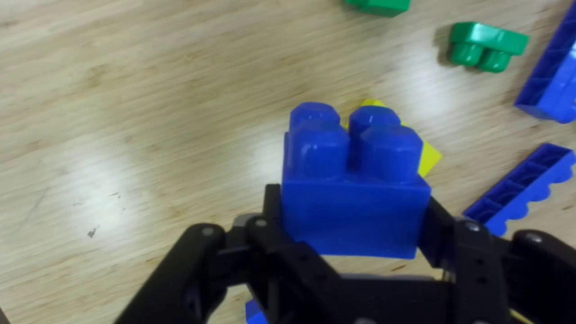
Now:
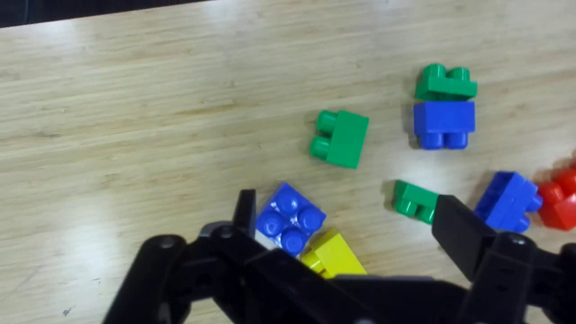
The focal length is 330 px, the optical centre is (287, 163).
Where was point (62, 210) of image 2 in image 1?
[50, 121]
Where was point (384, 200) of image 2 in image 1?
[437, 53]
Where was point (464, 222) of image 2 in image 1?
on the gripper
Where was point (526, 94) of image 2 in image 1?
out of view
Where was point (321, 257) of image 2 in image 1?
hidden
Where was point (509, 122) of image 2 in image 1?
out of view
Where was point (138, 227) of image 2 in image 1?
[148, 128]
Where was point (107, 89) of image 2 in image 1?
out of view
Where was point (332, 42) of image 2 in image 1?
out of view
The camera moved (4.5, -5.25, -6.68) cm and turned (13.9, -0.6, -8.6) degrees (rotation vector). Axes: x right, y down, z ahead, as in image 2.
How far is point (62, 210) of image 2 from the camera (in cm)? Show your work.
In image 1: (50, 121)
Lens distortion: small
Corrected for the turn = (50, 121) rotated by (-13.9, 0.6, 8.6) degrees = (61, 167)
Parallax in y = 167 - 210 = -43 px
Pixels from centre = 167 - 163 = 4 px
Depth = (focal length × move down - pixels from centre × move ahead) / parallax = (330 × (-5.25) - 4 × (-6.68)) / (-43) = (-1732.5 - (-26.72)) / (-43) = -1705.78 / (-43) = 39.7 cm
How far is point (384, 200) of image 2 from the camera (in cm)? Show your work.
In image 1: (437, 53)
Lens distortion: small
Corrected for the turn = (437, 53) rotated by (-13.9, 0.6, 8.6) degrees = (443, 159)
Parallax in x = 443 - 384 = 59 px
Pixels from centre = 443 - 287 = 156 px
Depth = (focal length × move right - pixels from centre × move ahead) / parallax = (330 × 4.5 - 156 × (-6.68)) / 59 = (1485 - (-1042.08)) / 59 = 2527.08 / 59 = 42.8 cm
